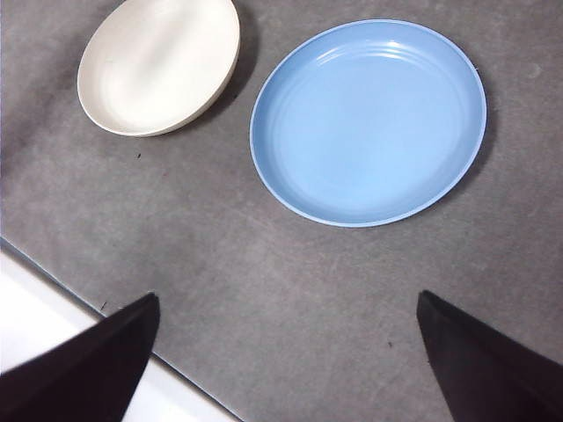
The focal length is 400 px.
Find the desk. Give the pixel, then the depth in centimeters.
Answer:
(289, 282), 33.8 centimeters

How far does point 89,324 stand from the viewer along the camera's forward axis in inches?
14.89

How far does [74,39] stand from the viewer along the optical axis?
521mm

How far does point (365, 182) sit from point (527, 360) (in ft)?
0.879

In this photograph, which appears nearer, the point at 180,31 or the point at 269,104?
the point at 269,104

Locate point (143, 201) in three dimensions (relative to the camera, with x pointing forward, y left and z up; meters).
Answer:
(0.407, 0.148, 0.008)

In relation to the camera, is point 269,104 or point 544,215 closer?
point 544,215

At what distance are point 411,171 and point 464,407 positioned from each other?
25.8 centimetres

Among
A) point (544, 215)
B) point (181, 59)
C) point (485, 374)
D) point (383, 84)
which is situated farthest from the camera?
point (181, 59)

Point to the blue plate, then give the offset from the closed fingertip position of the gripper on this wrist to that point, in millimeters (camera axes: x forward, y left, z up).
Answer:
(370, 122), offset (236, -73, 109)

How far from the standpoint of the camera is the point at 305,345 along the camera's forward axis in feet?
1.044

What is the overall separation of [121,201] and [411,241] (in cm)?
29.1

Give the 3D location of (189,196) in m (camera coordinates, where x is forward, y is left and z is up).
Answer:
(0.394, 0.098, 0.013)

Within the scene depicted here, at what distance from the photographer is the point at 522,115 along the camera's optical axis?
1.075ft

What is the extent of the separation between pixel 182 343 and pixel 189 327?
0.047 feet

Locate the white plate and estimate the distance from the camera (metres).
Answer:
[158,66], 0.454 metres

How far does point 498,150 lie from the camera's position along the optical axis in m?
0.324

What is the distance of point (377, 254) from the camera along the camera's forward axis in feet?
1.066

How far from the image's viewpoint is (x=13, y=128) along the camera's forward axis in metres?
0.498

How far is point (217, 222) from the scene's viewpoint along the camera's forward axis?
14.81 inches
